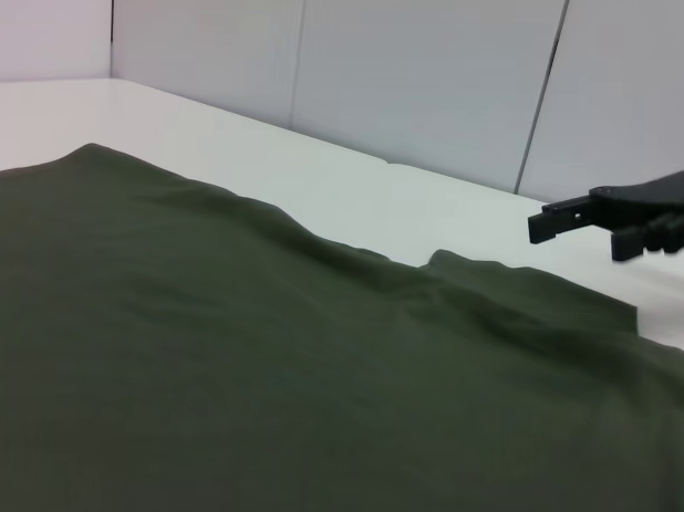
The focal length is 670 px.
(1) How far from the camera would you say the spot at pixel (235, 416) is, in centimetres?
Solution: 36.3 centimetres
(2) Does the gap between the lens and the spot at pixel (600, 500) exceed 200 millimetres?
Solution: Yes
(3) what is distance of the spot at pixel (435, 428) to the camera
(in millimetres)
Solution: 381 millimetres
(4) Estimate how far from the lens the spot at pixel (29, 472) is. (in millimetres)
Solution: 302 millimetres
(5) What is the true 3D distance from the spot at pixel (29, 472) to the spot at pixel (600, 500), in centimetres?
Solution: 27.5 centimetres
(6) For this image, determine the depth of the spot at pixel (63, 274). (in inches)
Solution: 19.2 inches
